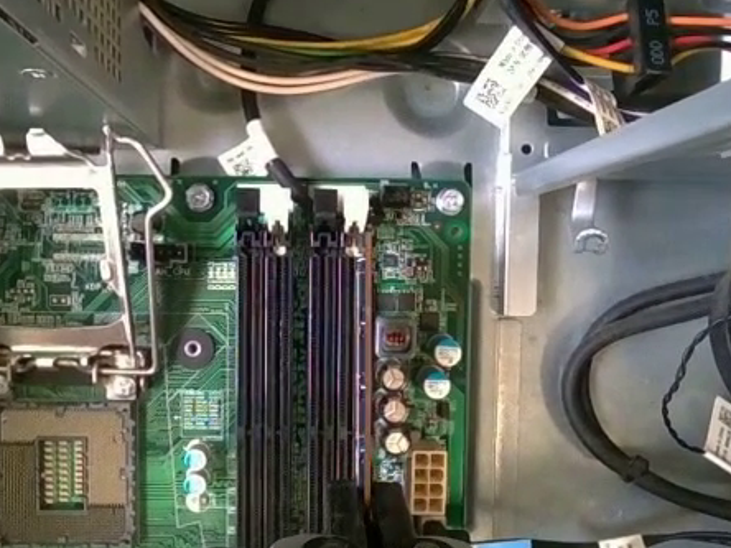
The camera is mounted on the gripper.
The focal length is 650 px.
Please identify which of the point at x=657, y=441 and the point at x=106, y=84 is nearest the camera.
point at x=106, y=84
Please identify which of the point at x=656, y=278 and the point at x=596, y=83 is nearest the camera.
point at x=596, y=83
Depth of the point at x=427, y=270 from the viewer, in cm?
19.1
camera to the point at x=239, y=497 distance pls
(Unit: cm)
18.0
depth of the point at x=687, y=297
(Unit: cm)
19.9
